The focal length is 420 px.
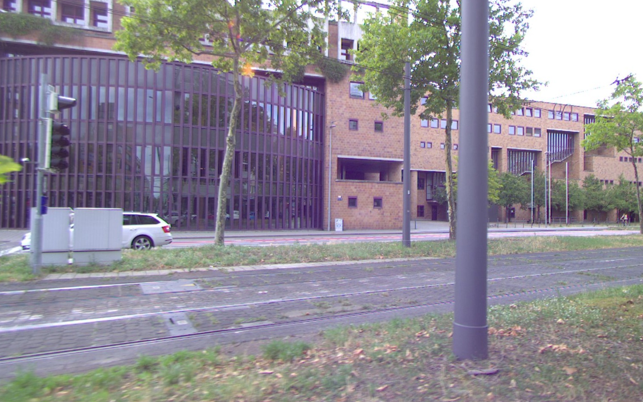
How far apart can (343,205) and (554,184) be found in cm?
3704

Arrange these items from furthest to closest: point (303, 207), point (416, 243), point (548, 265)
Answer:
point (303, 207) → point (416, 243) → point (548, 265)

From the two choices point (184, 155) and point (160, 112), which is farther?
point (184, 155)

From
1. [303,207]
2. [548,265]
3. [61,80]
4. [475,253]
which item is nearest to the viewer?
[475,253]

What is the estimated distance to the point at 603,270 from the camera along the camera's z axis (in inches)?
403

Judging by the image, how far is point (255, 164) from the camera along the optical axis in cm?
3286

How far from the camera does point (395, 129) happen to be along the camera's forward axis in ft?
125

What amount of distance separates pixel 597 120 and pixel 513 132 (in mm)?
46337

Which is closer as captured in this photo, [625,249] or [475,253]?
[475,253]

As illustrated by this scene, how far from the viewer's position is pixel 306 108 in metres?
35.8

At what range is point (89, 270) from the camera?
1037 centimetres

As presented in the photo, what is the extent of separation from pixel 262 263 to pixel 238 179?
21.1 metres

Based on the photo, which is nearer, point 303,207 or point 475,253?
point 475,253

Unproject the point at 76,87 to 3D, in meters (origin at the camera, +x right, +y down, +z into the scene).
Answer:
(-16.63, -7.45, 29.87)

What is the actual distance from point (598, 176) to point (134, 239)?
84.2 metres

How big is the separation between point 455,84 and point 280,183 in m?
33.3

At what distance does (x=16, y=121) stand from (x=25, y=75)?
3141 millimetres

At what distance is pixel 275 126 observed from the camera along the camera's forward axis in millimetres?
33796

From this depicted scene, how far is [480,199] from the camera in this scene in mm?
3828

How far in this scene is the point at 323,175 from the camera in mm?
36616

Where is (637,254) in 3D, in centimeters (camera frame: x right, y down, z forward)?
(1159, 188, 1472)

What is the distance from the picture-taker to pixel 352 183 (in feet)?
122

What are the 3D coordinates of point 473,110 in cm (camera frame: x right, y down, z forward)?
(143, -82, 384)
